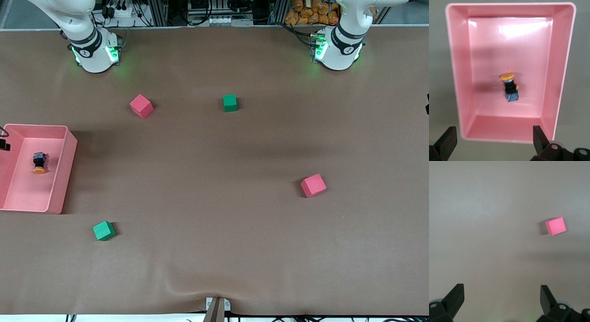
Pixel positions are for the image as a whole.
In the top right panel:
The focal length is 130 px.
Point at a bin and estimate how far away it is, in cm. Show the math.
Location: (565, 67)
Edge pixels: (453, 73), (565, 73)
Apparent size = 565 − 453 = 112 px
True size ≈ 24.4 cm
Depth = focal length × true size / apparent size = 130 × 24.4 / 112 = 28.3 cm
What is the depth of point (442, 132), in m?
0.472
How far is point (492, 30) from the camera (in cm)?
34.0
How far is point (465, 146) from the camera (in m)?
0.488
